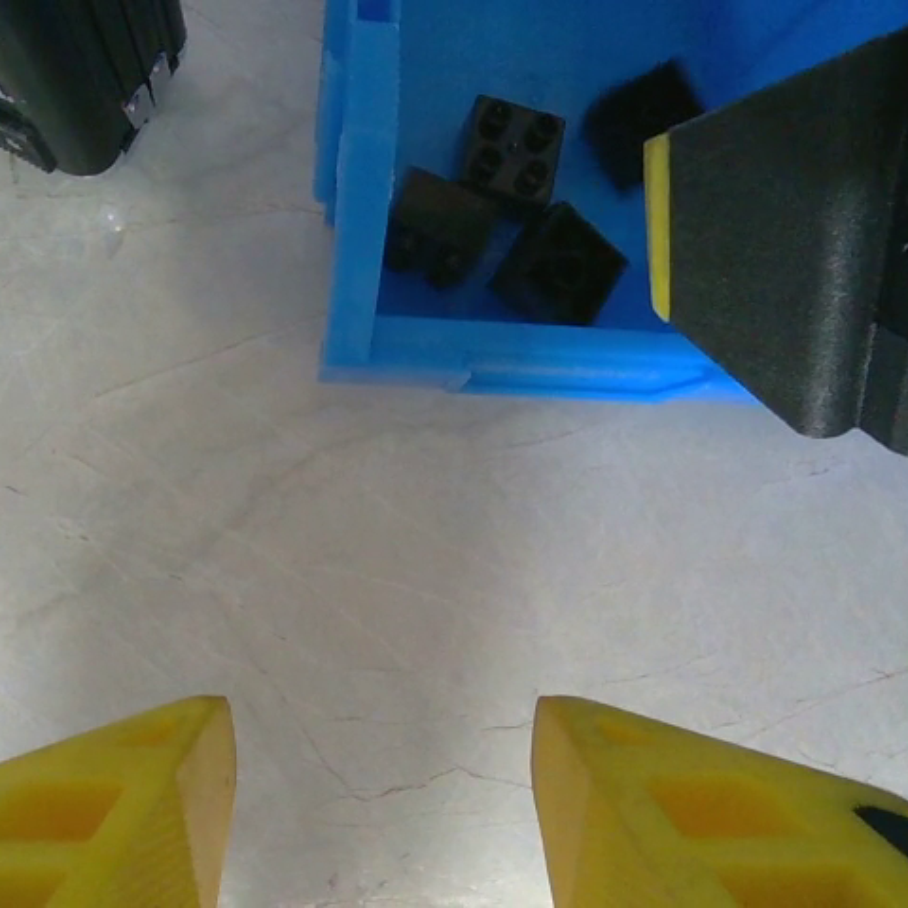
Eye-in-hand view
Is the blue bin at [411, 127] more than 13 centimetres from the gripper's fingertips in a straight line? Yes.
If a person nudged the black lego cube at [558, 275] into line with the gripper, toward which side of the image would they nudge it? left
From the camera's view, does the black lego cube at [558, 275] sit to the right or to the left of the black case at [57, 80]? right
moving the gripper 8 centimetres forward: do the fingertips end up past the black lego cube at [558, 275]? No.
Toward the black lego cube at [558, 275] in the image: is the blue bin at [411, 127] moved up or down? down
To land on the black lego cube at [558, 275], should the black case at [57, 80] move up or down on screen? down
